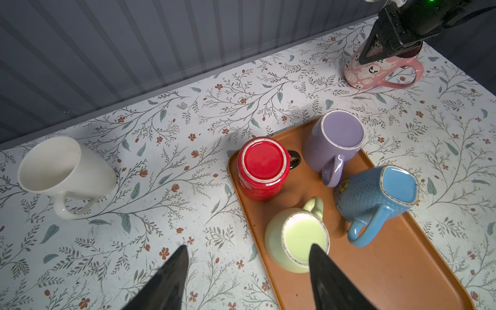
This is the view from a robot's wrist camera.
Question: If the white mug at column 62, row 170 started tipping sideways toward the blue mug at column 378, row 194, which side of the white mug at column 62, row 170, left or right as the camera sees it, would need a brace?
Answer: right

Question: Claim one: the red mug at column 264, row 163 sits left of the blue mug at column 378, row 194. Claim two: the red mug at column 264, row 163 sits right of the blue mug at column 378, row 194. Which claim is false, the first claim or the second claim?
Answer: the second claim

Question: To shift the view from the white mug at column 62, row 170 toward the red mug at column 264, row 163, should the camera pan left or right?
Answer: right

